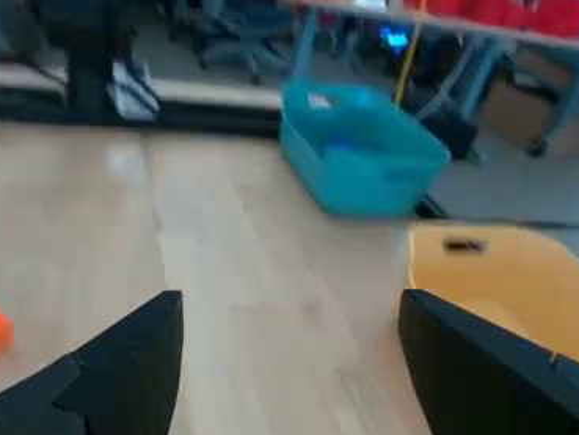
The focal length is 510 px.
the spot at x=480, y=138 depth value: 3.355 m.
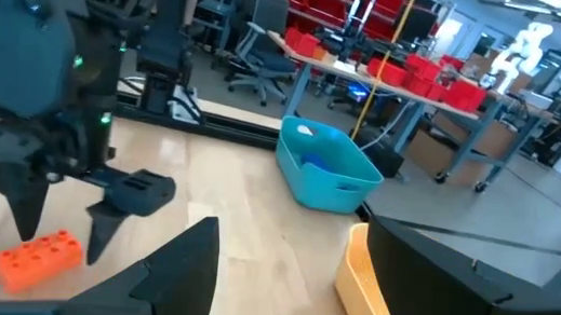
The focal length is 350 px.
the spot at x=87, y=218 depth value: 0.368 m.
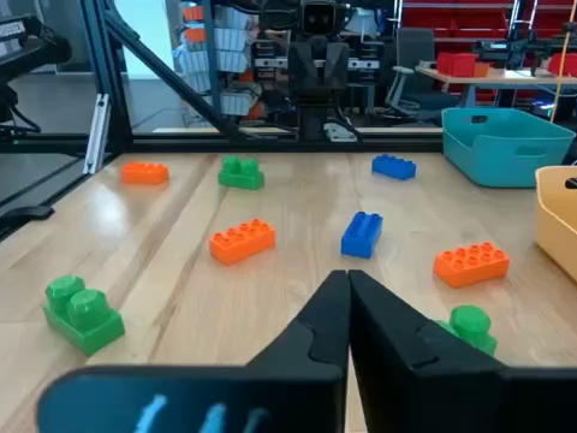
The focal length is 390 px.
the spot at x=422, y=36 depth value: 3.039 m.
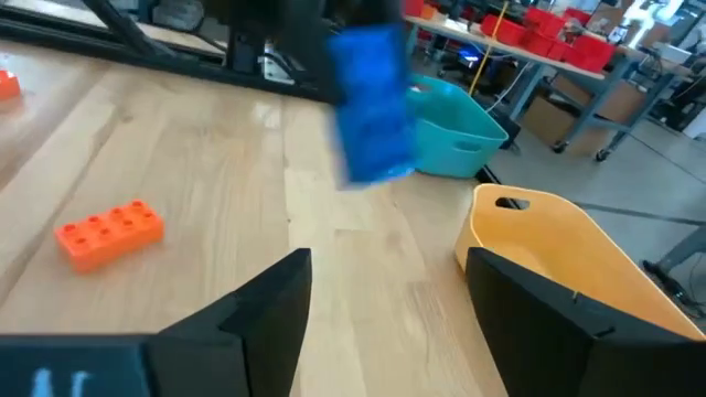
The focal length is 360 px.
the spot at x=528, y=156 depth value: 2.877 m.
